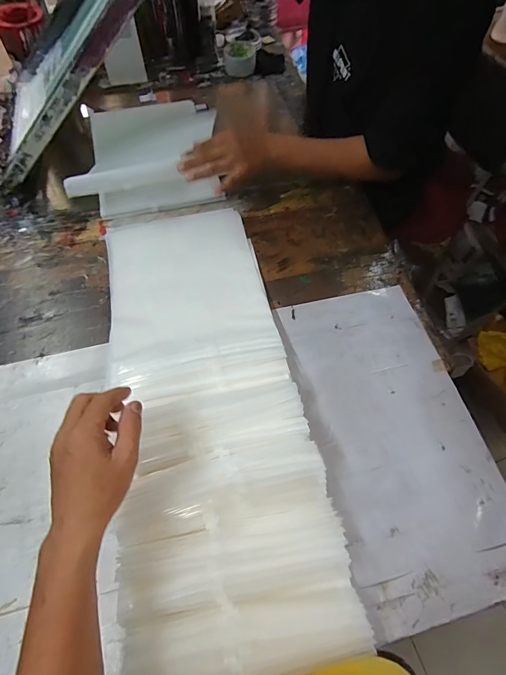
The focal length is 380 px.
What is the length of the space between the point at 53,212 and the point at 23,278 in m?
0.17

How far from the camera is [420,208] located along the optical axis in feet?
3.34

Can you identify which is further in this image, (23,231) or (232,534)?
(23,231)

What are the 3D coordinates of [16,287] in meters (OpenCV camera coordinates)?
(-0.420, -0.089, 0.667)

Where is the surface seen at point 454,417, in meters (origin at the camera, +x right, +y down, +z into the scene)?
(0.294, 0.117, 0.549)

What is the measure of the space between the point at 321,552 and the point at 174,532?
16.8cm

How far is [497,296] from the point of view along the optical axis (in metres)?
1.61

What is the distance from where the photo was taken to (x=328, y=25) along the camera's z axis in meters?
0.77

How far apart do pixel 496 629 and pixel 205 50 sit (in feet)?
6.15

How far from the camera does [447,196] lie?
998mm

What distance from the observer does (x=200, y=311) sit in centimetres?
60.7

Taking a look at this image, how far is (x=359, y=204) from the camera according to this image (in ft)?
2.58

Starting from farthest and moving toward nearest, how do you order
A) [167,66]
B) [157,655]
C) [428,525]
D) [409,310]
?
[167,66] → [409,310] → [428,525] → [157,655]

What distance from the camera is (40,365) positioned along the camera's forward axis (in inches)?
23.48

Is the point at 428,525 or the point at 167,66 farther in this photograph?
the point at 167,66

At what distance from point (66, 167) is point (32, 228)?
292 mm

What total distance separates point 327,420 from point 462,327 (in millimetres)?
1215

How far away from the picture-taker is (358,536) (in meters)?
0.48

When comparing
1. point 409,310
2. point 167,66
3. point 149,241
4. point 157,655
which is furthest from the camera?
point 167,66

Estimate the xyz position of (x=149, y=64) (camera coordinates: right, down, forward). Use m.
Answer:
(-0.281, -0.746, 1.025)

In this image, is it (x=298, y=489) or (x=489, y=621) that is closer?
(x=298, y=489)

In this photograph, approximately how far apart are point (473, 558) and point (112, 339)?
0.57 m

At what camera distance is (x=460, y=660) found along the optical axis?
111.6 centimetres
